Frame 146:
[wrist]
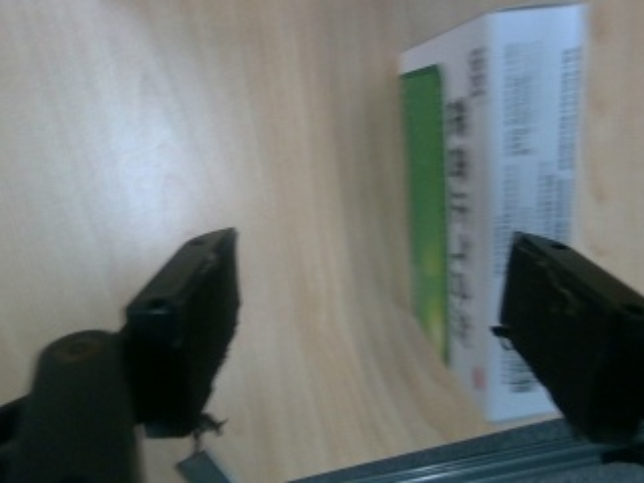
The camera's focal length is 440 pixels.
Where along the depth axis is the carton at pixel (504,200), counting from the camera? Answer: roughly 13.9cm
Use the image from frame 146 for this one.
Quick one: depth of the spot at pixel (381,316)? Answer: roughly 24.7cm
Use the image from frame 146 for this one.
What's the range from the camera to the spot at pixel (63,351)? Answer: roughly 6.6cm
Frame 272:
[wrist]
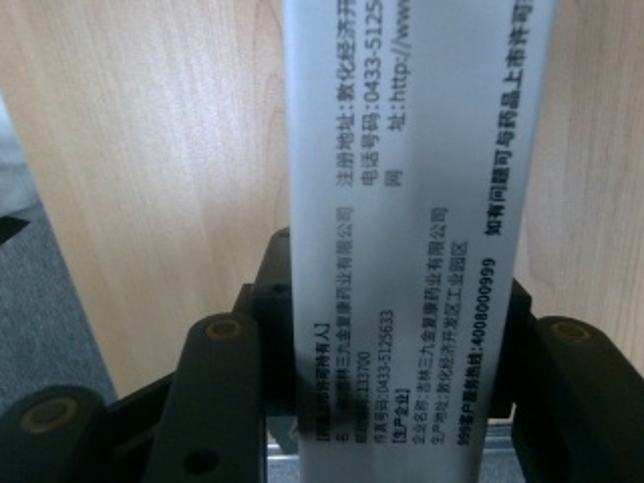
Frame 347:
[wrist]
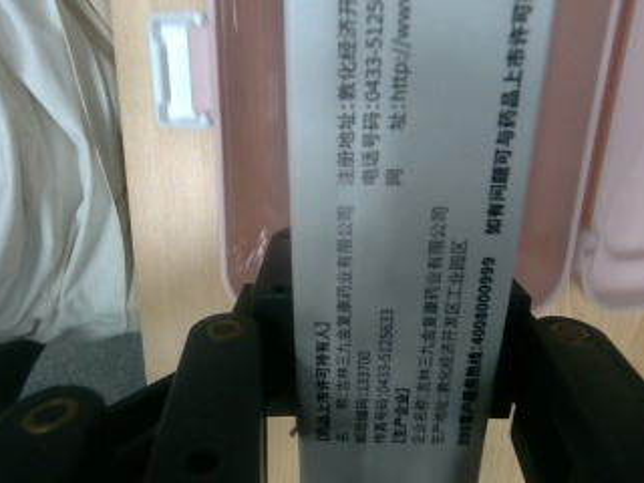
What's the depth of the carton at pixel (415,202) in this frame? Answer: roughly 6.3cm
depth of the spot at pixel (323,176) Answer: roughly 6.2cm
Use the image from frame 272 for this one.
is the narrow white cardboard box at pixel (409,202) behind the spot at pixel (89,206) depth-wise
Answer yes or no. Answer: no
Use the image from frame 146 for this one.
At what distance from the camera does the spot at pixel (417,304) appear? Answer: roughly 23.9cm
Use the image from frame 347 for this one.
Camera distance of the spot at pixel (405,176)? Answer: roughly 6.2cm
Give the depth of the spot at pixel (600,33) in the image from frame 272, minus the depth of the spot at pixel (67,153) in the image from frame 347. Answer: -14.2cm
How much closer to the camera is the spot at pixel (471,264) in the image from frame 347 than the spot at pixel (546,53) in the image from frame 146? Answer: 6.0cm
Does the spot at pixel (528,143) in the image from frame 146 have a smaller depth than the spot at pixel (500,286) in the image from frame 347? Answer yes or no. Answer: no
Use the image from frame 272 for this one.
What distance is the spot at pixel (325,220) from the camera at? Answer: roughly 6.4cm
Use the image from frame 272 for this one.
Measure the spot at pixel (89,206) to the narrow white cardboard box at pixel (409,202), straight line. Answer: roughly 20.6cm
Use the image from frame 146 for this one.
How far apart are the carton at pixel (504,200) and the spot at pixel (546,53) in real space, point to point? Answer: roughly 4.4cm
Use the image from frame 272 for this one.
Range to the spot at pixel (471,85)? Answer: roughly 5.7cm
